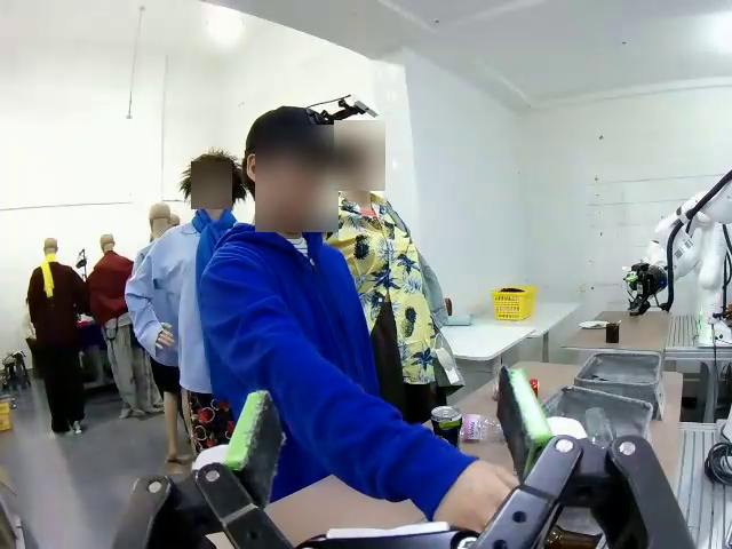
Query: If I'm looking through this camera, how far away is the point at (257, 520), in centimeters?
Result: 7.9
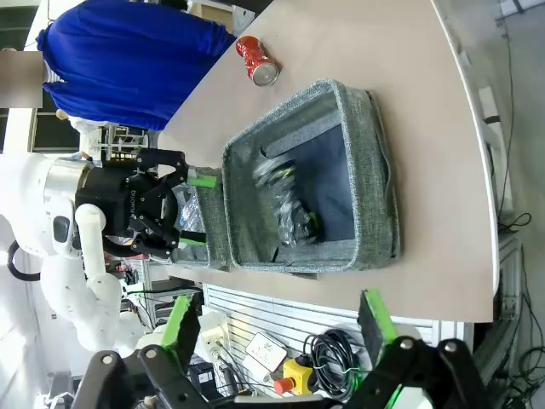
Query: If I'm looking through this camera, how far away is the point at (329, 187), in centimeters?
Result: 44.2
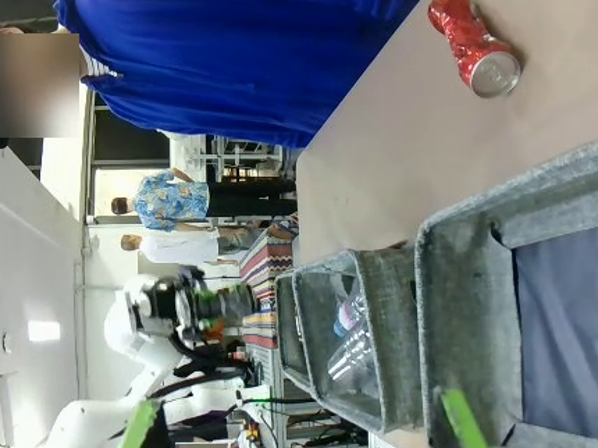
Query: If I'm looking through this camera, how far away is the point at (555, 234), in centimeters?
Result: 36.9
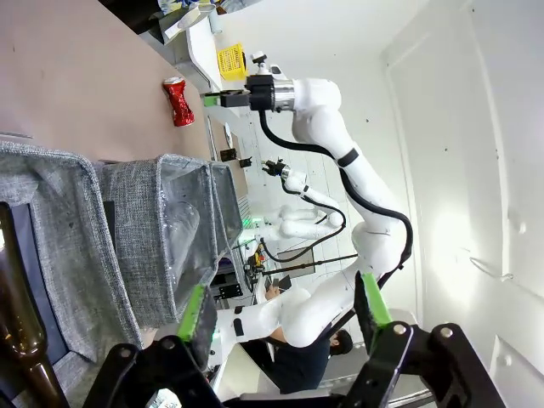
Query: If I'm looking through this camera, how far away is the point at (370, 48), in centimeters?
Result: 282.8
